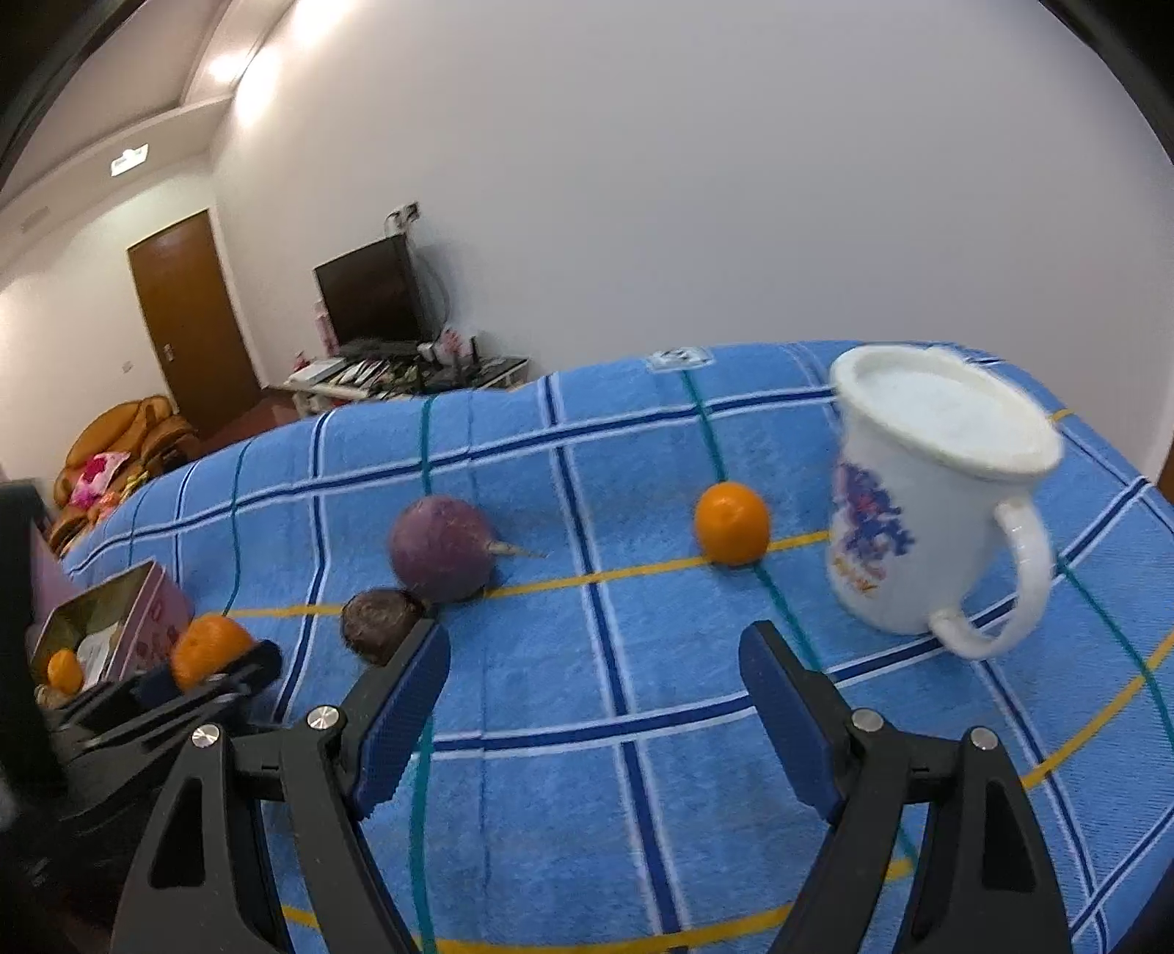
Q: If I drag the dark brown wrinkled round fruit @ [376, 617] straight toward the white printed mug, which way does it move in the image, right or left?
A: right
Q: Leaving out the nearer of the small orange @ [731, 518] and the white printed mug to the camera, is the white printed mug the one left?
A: no
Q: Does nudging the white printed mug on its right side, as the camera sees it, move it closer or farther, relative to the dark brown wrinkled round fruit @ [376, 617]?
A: closer
